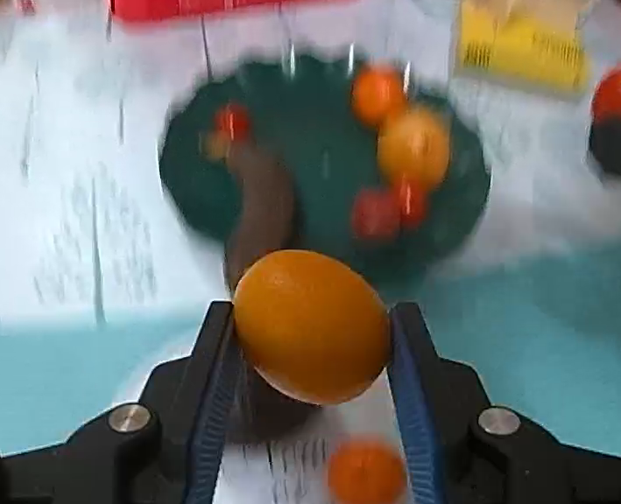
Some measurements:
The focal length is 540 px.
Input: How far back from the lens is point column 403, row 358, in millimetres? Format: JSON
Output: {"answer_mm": 110}
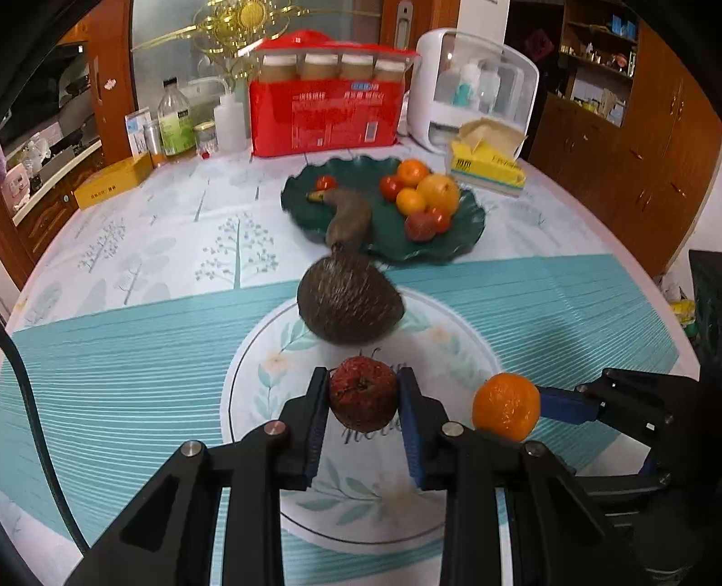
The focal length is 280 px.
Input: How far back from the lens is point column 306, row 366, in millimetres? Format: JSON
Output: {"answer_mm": 185}
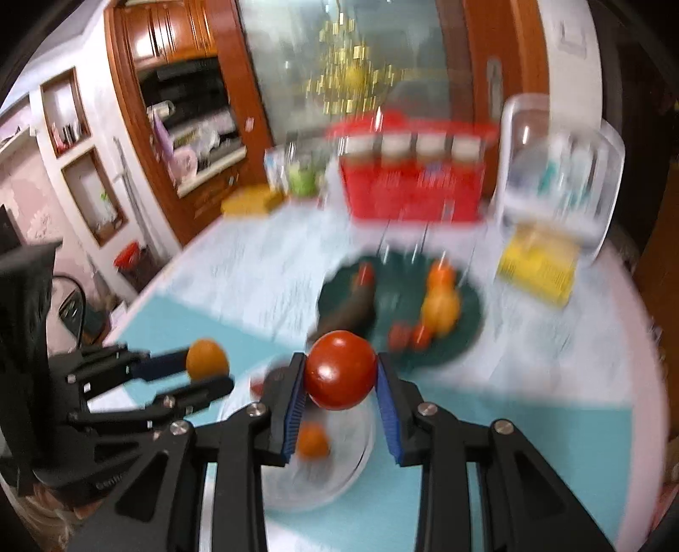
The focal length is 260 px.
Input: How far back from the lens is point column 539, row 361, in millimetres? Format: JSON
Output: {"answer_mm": 265}
